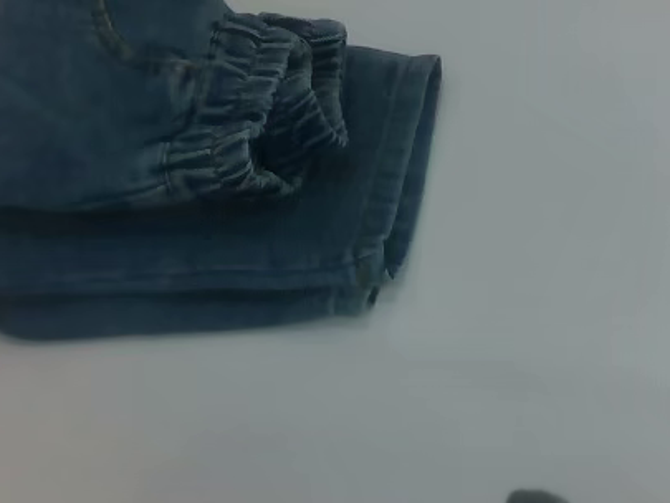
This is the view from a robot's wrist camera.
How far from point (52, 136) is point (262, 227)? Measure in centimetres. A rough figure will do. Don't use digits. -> Twelve centimetres
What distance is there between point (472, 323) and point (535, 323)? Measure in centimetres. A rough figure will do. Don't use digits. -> Three centimetres
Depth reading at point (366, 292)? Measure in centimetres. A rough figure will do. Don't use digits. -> Fifty-three centimetres
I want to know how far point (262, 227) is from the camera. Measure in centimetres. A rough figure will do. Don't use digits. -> Fifty-four centimetres
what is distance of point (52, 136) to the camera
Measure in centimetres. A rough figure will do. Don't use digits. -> Fifty-five centimetres
